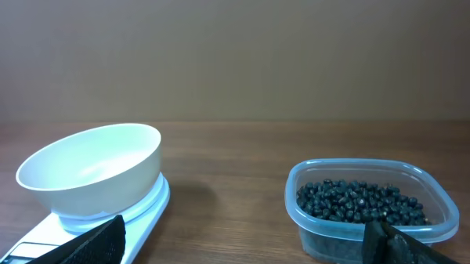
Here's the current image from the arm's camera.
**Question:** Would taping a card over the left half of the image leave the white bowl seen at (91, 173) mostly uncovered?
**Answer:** No

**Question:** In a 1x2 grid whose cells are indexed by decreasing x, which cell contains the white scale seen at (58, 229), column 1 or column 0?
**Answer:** Column 1

